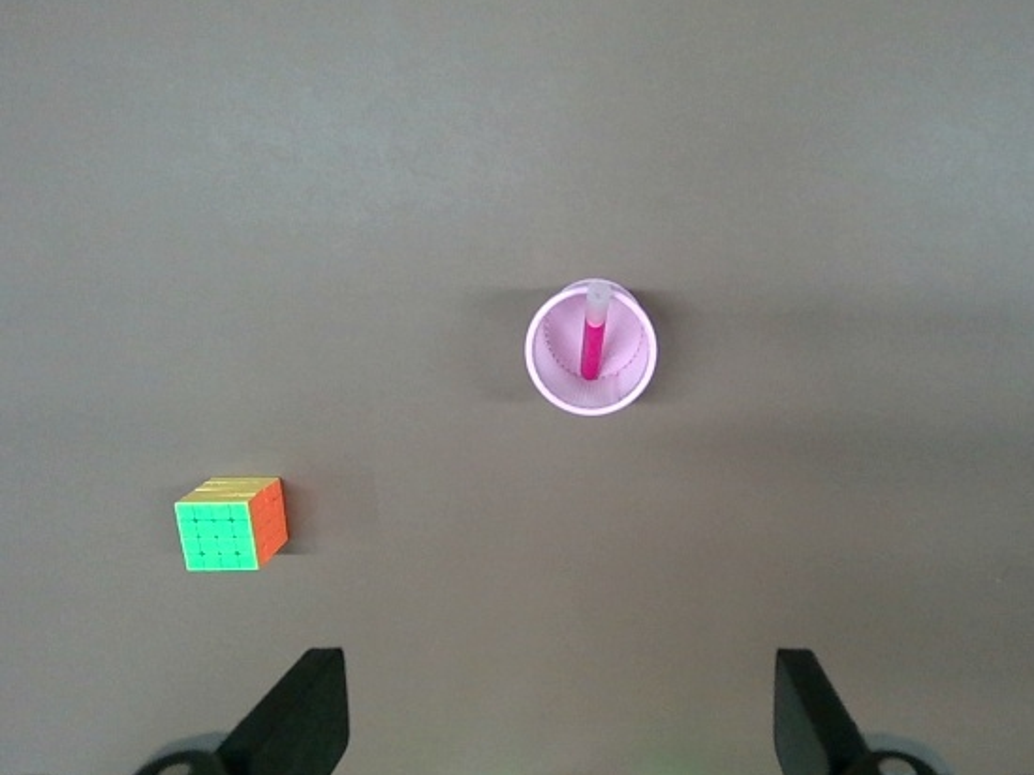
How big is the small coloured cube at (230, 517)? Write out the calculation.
Real span: about 7.6 cm
Opposite edges: (228, 479), (234, 569)
Span in the image = sqrt((234 - 228)^2 + (569 - 479)^2) = 90 px
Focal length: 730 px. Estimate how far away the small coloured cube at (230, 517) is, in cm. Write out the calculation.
Distance = focal length * real span / span in the image = 730 * 7.6 / 90 = 61.6 cm
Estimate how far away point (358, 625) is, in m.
0.664
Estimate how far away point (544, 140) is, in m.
0.558
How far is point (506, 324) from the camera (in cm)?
59.4
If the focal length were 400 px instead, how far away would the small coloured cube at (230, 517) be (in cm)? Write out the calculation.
Distance = focal length * real span / span in the image = 400 * 7.6 / 90 = 33.8 cm
